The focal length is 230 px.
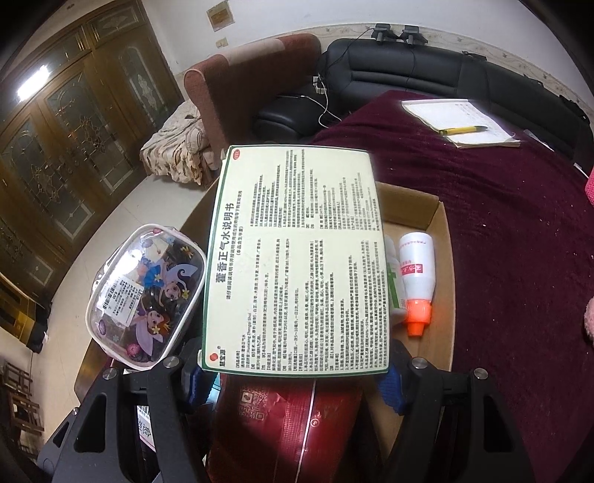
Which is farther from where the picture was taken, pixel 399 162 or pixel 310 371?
pixel 399 162

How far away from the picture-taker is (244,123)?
3.425ft

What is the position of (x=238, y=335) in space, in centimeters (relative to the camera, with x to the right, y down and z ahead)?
(-1.9, 2.7, 7.3)

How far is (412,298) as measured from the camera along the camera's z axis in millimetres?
129

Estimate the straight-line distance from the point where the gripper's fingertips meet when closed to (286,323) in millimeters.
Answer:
56

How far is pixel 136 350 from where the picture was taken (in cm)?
10.9

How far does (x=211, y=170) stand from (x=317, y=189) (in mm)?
1443

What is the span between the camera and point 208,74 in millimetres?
722

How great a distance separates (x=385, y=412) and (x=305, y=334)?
0.097 metres

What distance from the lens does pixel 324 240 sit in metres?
0.085

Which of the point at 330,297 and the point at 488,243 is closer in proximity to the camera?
the point at 330,297

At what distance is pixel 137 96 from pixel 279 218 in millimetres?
3105

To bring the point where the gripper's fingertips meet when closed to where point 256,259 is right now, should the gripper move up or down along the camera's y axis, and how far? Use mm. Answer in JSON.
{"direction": "up", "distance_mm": 35}

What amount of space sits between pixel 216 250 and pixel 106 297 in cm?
10.3

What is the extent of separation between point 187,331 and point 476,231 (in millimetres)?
260

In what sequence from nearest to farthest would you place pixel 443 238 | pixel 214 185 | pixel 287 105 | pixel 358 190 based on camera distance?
pixel 358 190 → pixel 443 238 → pixel 214 185 → pixel 287 105

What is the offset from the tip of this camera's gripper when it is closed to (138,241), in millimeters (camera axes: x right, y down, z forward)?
(-109, -46, 3)

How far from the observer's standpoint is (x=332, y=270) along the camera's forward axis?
0.081m

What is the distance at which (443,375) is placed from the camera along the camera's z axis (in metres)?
0.065

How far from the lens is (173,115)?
6.165ft

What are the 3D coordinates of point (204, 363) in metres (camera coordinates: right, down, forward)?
(-0.032, 0.039, 0.071)

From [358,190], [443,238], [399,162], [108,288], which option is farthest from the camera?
[399,162]

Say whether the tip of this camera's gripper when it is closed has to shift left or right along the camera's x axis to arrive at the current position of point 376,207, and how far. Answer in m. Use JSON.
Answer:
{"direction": "right", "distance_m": 0.034}

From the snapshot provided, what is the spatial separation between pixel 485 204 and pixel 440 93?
3.673 ft

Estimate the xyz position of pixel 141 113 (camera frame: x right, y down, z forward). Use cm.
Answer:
(-184.0, -173.0, 189.1)

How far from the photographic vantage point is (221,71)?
2.483ft

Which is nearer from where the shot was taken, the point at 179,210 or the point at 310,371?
the point at 310,371
